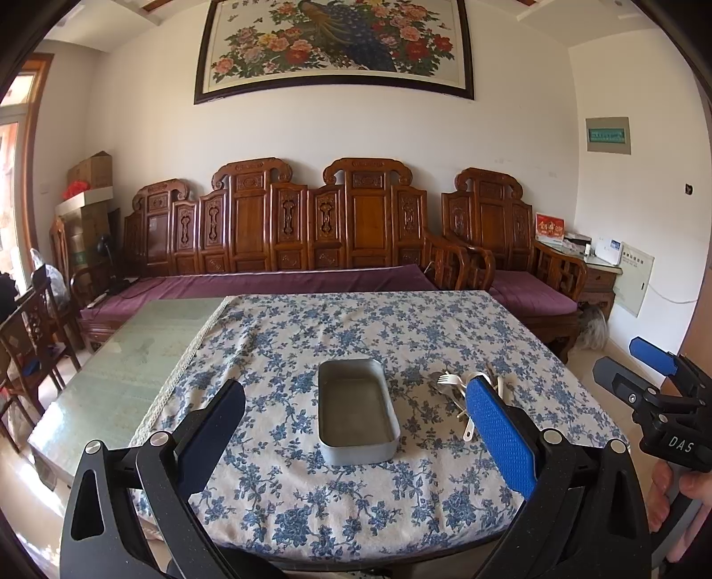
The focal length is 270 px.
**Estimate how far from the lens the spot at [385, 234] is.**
It's 1.562 m away.

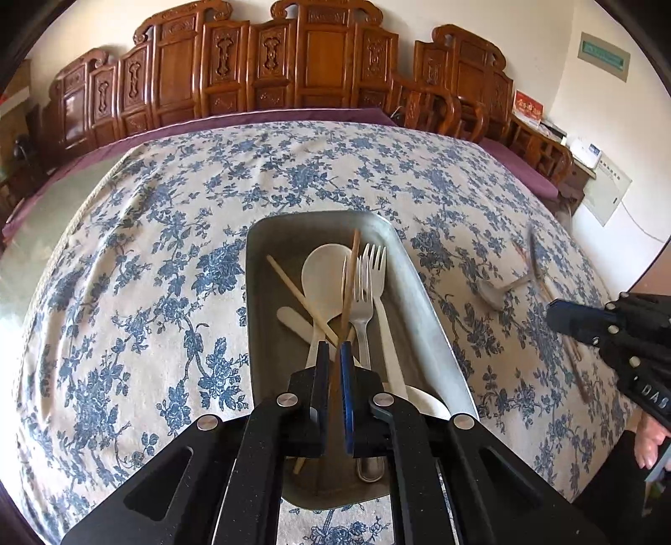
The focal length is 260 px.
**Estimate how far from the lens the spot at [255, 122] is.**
It's 0.815 m away.

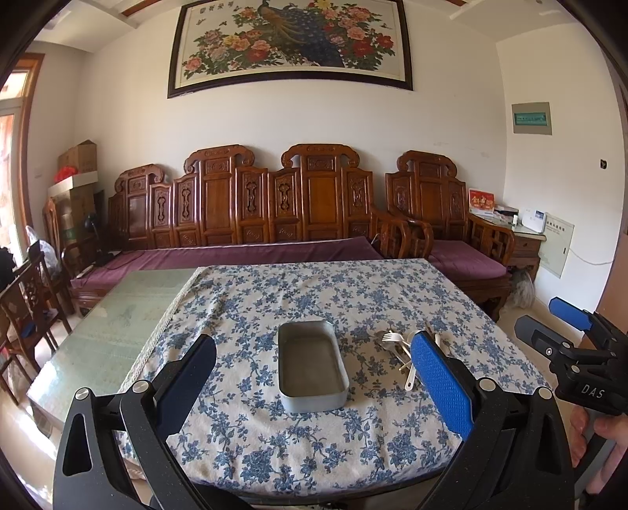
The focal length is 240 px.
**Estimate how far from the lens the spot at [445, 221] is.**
It's 1.619 m away.

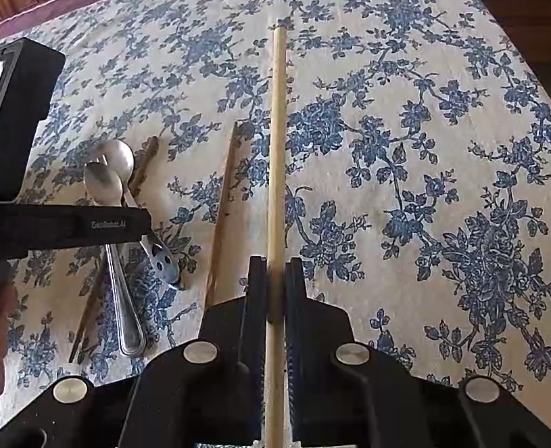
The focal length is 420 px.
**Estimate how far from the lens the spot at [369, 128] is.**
It's 0.311 m away.

